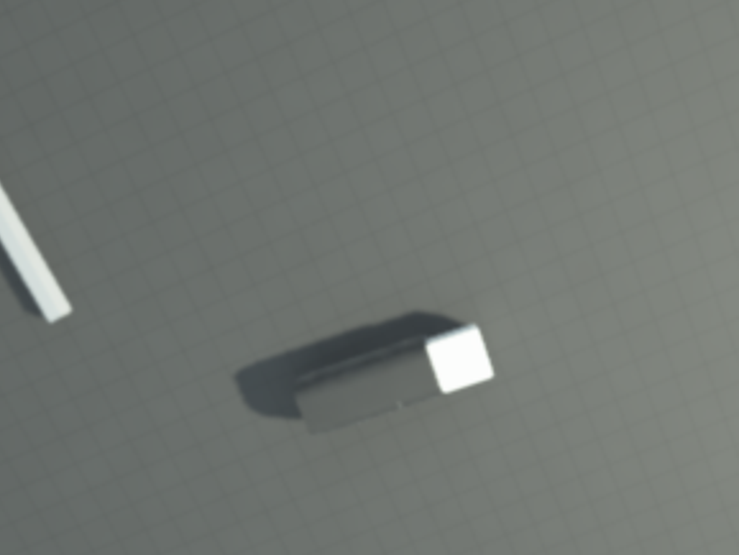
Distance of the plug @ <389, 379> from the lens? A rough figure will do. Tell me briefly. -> About 278 millimetres from the camera.
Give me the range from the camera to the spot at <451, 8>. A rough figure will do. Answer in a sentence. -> I'd say 275 millimetres.
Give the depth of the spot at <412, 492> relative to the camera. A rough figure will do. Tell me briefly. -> About 301 millimetres.
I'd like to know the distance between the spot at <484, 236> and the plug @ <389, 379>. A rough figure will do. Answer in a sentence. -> It comes to 49 millimetres.
